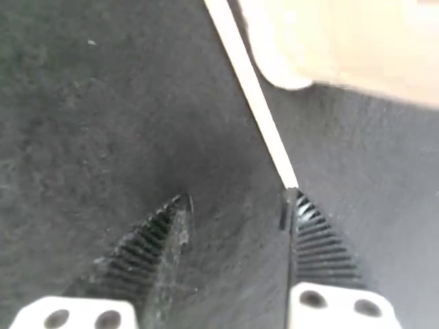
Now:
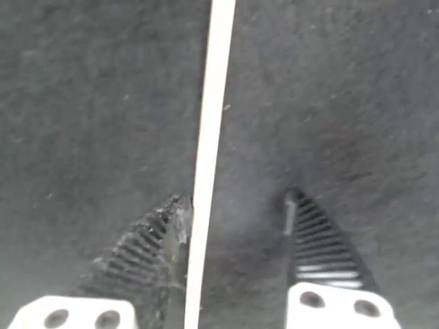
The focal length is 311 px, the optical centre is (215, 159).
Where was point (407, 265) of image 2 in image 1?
[70, 213]
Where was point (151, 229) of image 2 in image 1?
moved
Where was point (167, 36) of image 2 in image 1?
out of view
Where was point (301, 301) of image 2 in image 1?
on the gripper
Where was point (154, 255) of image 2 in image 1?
moved
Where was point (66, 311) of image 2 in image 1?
on the gripper
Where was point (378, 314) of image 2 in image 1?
on the gripper
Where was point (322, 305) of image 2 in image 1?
on the gripper
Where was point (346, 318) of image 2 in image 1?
on the gripper
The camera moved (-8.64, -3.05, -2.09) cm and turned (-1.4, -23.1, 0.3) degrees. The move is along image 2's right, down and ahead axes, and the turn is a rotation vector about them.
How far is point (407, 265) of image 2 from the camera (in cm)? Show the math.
Same point in image 1: (70, 213)
Lens distortion: small
Without the rotation = (70, 213) rotated by (1.4, 23.1, -0.3) degrees = (205, 201)
Shift in x = 205 - 407 = -202 px
Pixels from centre = 205 - 215 = -10 px
Depth = (focal length * move right - pixels from centre * move ahead) / shift = (311 * (-8.64) - (-10) * (-2.09)) / (-202) = (-2687.04 - 20.9) / (-202) = -2707.94 / (-202) = 13.4 cm
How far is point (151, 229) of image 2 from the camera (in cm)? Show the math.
Same point in image 1: it moved, so can't triangulate
Estimated depth ~ 10.0 cm
